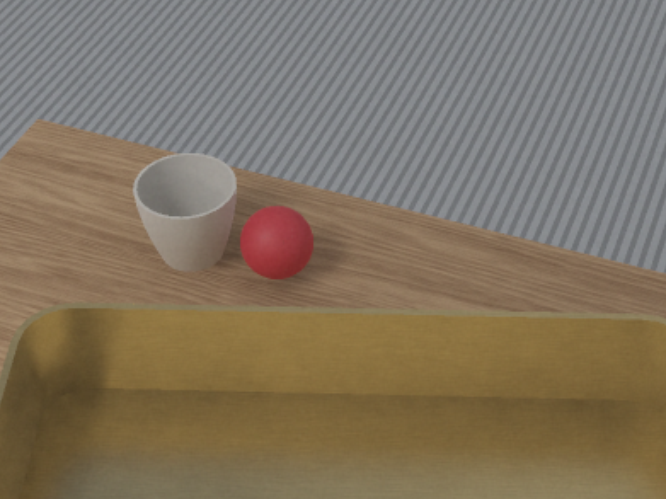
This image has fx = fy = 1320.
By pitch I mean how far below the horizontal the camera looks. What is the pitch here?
43 degrees
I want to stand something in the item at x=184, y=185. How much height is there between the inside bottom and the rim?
4.6 centimeters
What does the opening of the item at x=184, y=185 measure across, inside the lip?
5.5 centimeters
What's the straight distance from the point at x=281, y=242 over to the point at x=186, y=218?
5.5 centimeters
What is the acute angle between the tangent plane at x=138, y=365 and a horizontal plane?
90 degrees
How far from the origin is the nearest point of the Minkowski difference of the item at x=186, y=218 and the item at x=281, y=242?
0.8 centimeters
